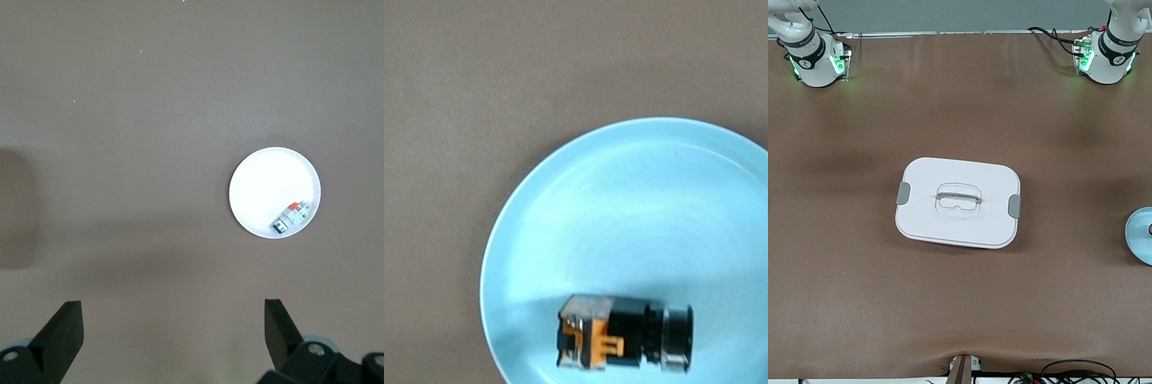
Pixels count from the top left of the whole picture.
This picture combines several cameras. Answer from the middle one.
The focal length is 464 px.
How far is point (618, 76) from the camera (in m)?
0.238
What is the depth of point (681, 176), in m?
0.244
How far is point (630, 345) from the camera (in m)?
0.225
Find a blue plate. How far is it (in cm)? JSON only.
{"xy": [658, 207], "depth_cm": 24.8}
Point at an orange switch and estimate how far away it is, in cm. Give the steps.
Location: (624, 335)
Endpoints: (558, 331), (692, 336)
Size in the image = sqrt((692 - 558)^2 + (336 - 331)^2) = 134 px
Physical size: about 6.6 cm
Distance from the camera = focal length * physical size / size in the image = 464 * 6.6 / 134 = 22.9 cm
